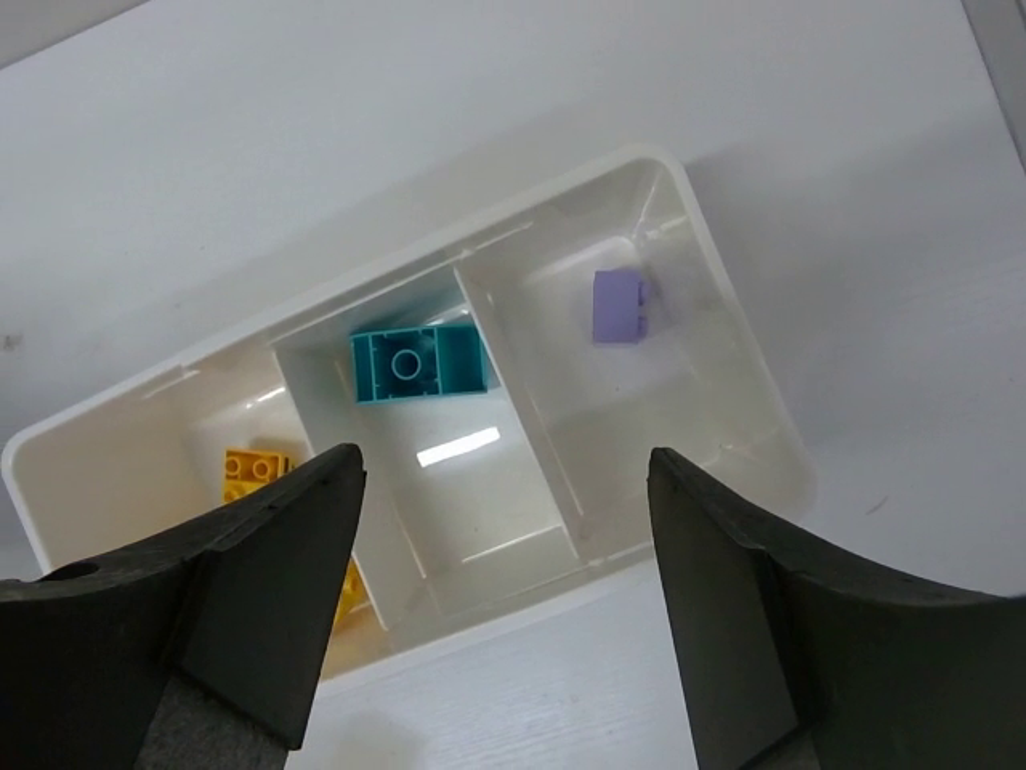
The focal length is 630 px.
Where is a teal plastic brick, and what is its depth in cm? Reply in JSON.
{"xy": [419, 361], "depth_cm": 27.7}
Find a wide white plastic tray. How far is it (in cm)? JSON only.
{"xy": [483, 541], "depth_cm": 31.9}
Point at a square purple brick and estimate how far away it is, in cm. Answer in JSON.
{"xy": [618, 320], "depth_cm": 27.7}
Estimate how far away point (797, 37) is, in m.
0.300
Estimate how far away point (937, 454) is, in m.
0.296
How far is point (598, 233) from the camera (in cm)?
29.2
